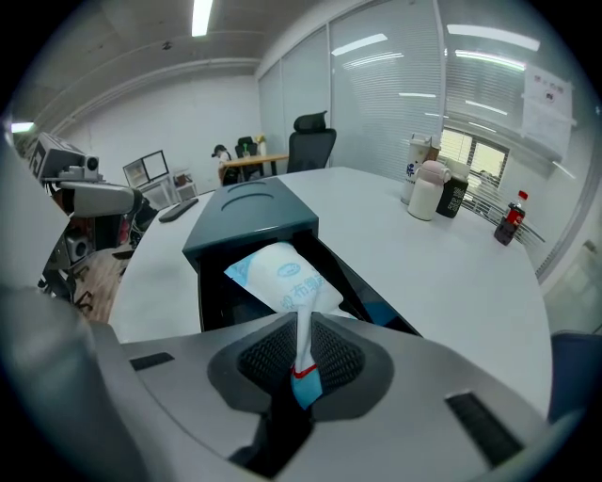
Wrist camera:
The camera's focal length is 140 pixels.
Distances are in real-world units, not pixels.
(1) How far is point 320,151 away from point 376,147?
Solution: roughly 0.515 m
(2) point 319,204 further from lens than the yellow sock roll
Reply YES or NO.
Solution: not in frame
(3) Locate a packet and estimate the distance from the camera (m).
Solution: 280,276, 0.126 m
